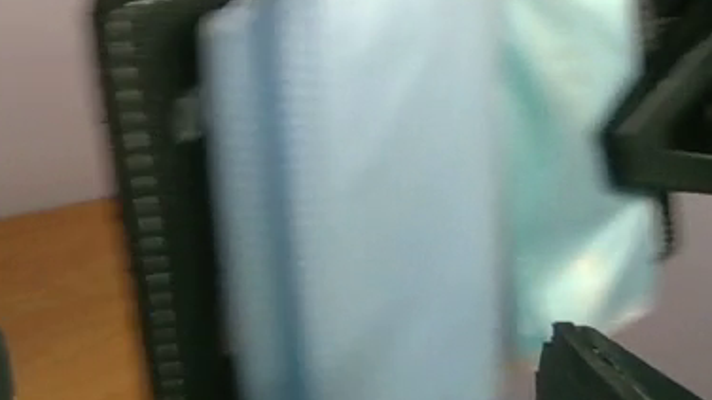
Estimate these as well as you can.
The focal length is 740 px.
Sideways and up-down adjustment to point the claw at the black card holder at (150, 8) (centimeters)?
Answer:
left: 1.6, up: 4.1
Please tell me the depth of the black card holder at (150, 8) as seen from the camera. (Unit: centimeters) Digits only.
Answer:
9.5
